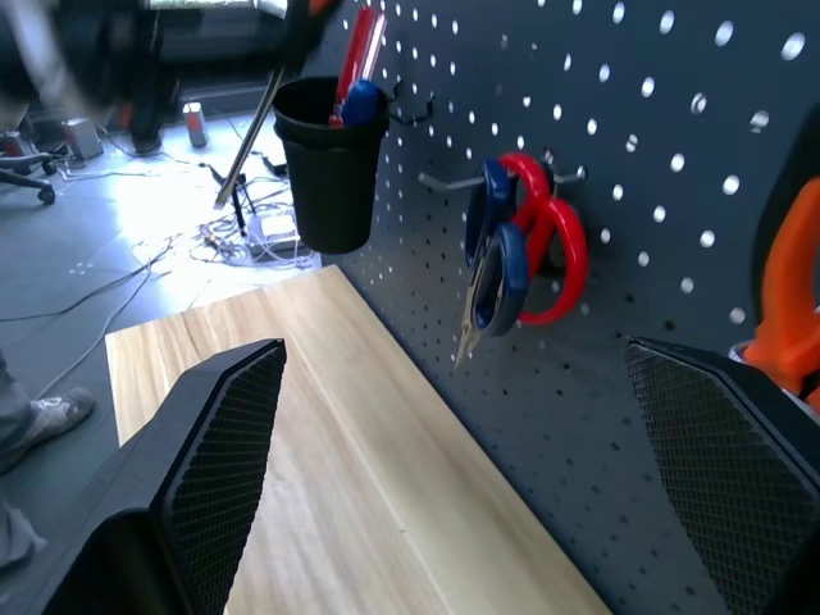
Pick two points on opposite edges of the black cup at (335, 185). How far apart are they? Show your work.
True size ≈ 13.2 cm
Edges: (328, 76), (340, 254)
Apparent size = √((340 - 328)² + (254 - 76)²) = 178 px
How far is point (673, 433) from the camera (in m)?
0.088
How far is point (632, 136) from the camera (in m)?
0.215
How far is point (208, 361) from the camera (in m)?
0.085
